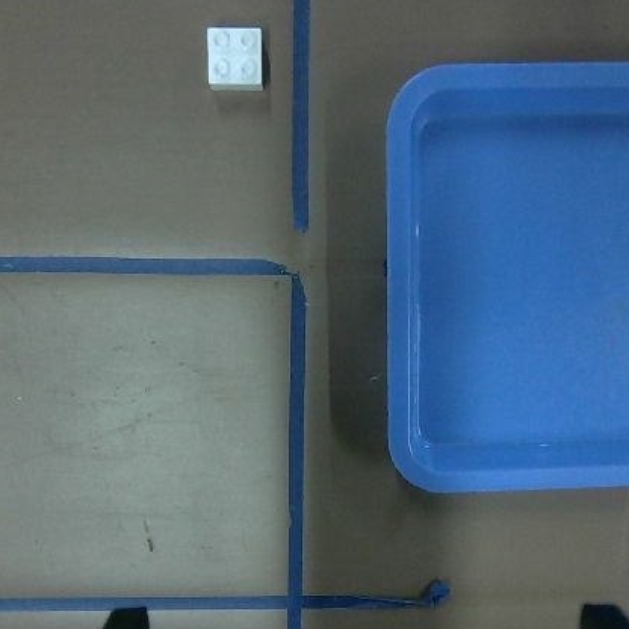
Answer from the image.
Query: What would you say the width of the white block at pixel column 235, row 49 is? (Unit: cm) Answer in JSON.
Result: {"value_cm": 3.1}
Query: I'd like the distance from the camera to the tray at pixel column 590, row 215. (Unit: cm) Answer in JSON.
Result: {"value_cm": 46.1}
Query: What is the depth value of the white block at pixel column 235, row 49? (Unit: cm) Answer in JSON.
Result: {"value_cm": 42.5}
